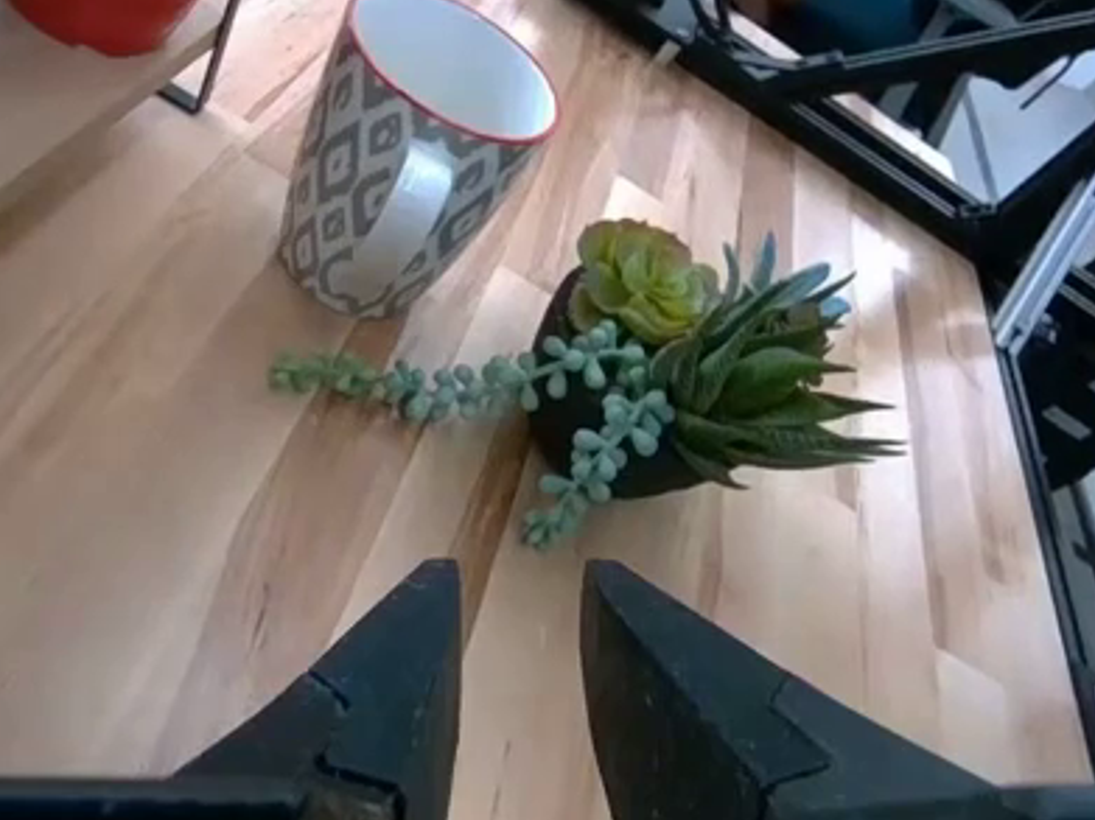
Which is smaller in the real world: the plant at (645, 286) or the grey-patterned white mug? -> the plant
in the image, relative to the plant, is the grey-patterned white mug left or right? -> left
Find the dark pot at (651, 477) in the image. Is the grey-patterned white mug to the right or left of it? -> left
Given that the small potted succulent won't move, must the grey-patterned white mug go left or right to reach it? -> right
